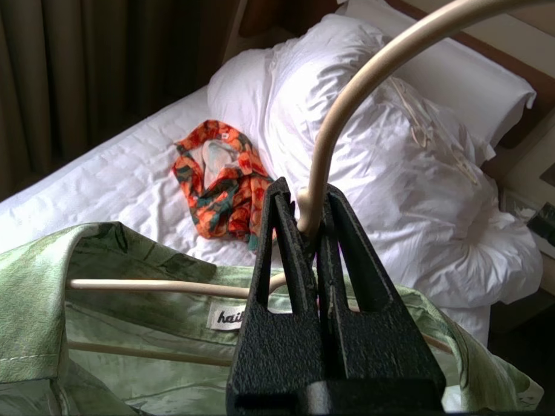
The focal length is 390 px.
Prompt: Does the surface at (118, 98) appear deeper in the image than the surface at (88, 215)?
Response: yes

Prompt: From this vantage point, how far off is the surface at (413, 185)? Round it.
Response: 0.94m

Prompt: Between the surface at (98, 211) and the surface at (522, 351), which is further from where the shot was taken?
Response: the surface at (522, 351)

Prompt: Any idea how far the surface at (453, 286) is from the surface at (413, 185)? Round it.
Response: 0.29m

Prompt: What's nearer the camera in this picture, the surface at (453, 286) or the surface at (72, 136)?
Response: the surface at (453, 286)

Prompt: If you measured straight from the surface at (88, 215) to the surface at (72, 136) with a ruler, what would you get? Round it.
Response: 0.96m

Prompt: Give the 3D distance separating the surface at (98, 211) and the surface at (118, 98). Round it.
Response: 1.13m

